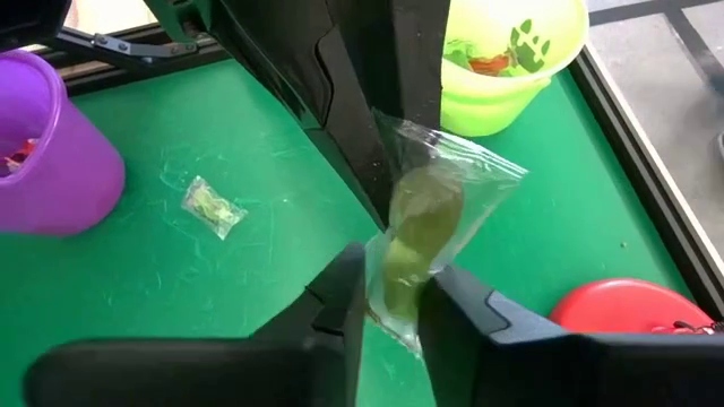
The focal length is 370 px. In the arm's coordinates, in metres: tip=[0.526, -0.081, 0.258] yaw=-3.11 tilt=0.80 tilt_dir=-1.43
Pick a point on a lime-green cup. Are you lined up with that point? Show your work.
Lime-green cup: pixel (516, 39)
Where the gripper would land if lowered vertically: (396, 264)
Gap right in the image ≈ 0.136 m
Gap up in the image ≈ 0.298 m
Image right, in the arm's axes = (cos(yaw), sin(yaw)) = (cos(-3.11), sin(-3.11)) = (-1.000, -0.032)
Image up, in the arm's axes = (-sin(yaw), cos(yaw)) = (0.032, -1.000)
Move = gap right × image right + gap up × image up = 0.136 × (-1.000, -0.032) + 0.298 × (0.032, -1.000) = (-0.126, -0.302) m
Target = tip + move = (0.526, -0.081) + (-0.126, -0.302) = (0.400, -0.383) m
Length of the move = √((-0.126)² + (-0.302)²) = 0.327 m
Lined up (within 0.02 m)? 0.327 ≥ 0.02, so no
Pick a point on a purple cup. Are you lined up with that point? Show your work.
Purple cup: pixel (61, 192)
Where the gripper would land if lowered vertically: (396, 264)
Gap right in the image ≈ -0.298 m
Gap up in the image ≈ 0.114 m
Image right, in the arm's axes = (cos(yaw), sin(yaw)) = (cos(-3.11), sin(-3.11)) = (-1.000, -0.032)
Image up, in the arm's axes = (-sin(yaw), cos(yaw)) = (0.032, -1.000)
Move = gap right × image right + gap up × image up = -0.298 × (-1.000, -0.032) + 0.114 × (0.032, -1.000) = (0.302, -0.104) m
Target = tip + move = (0.526, -0.081) + (0.302, -0.104) = (0.828, -0.185) m
Length of the move = √(0.302² + (-0.104)²) = 0.319 m
Lined up (within 0.02 m)? 0.319 ≥ 0.02, so no
